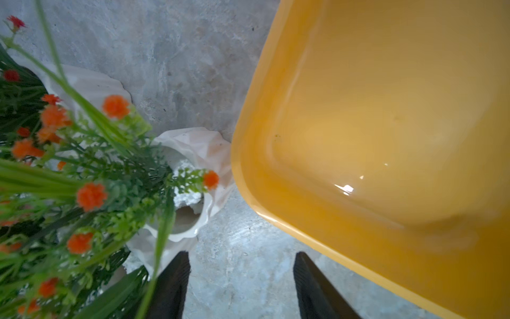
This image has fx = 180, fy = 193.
My camera shows the storage box at 386,110; should I move up or down in this frame to point straight at it?
Up
How far is the storage box at 386,110 displaced sideways from the gripper fingers, in mm?
Right 134 millimetres
how far do the fingers have to go forward to get to the storage box at 386,110
Answer in mm.
113 millimetres
